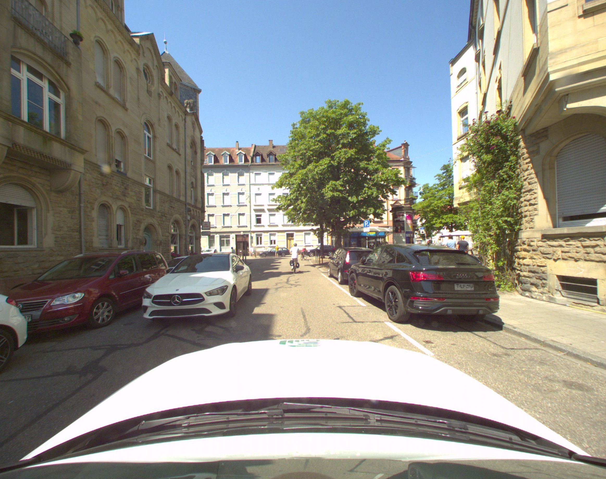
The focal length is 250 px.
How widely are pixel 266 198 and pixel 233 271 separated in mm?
38388

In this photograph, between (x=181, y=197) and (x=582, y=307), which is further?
(x=181, y=197)

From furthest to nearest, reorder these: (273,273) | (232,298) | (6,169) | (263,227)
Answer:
(263,227)
(273,273)
(6,169)
(232,298)

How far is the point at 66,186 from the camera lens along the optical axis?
9.04m

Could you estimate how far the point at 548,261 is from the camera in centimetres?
642

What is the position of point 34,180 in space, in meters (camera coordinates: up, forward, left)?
(1.96, 8.32, 9.12)

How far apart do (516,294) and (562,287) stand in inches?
42.5

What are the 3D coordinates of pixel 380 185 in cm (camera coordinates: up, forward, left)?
(317, 1529, -456)

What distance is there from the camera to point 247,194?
43.5 metres

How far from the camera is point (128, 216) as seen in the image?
13.3m

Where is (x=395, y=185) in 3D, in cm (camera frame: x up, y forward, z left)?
(331, 1589, -572)

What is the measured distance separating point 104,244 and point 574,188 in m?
16.8

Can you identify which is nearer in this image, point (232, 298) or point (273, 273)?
point (232, 298)

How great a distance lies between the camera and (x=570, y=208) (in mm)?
6183

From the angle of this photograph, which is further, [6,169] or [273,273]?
[273,273]

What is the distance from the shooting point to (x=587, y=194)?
583 centimetres

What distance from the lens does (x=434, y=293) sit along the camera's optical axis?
4.61 meters

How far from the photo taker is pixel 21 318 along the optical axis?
3.58 meters

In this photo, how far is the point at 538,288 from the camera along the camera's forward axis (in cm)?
669

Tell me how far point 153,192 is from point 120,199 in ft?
12.4

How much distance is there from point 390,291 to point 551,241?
4371 millimetres

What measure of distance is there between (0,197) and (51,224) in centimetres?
159

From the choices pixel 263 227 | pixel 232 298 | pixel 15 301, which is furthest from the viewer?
pixel 263 227
